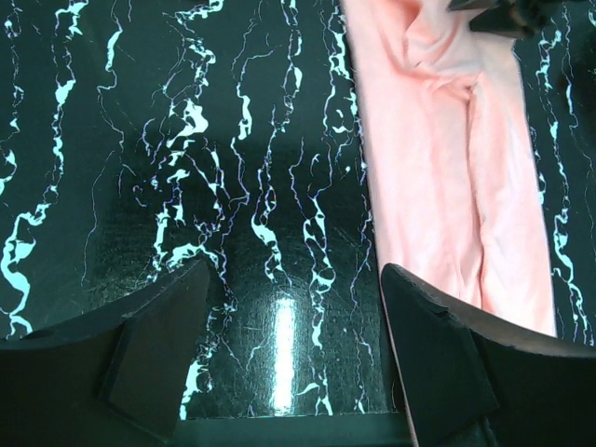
Which is at less depth: point <228, 423> or point <214, 118>?
point <228, 423>
From where this photo was taken, how far away is point <205, 250>? In cm, please. Just the number.
35.5
how far apart point <205, 250> and point <88, 266>
In cm, please. Just the number.
10.4
Point <88, 266> — depth? In cm, please. Just the number.
32.7
How far do you reckon point <313, 237> is from point <458, 148>? In cm, please. Just the number.
22.1
In terms of depth, which comes first from the camera: point <313, 237> or point <458, 148>?
point <313, 237>
Is point <433, 196> at less than 90 cm from the camera?
Yes.
